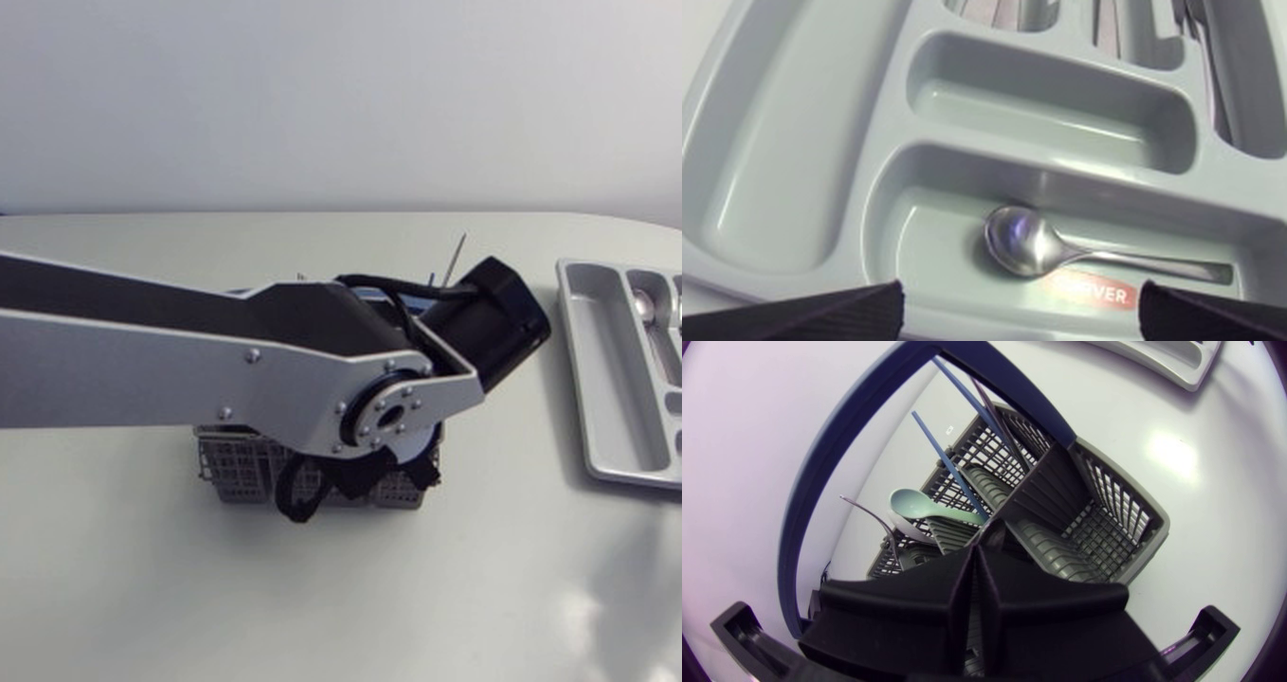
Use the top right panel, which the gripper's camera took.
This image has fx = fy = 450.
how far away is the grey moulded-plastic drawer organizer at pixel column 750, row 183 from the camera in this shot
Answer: 18.3 centimetres
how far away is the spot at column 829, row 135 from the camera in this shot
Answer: 20.0 centimetres
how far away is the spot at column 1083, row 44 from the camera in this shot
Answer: 18.9 centimetres
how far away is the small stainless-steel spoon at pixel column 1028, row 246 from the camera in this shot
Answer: 17.5 centimetres
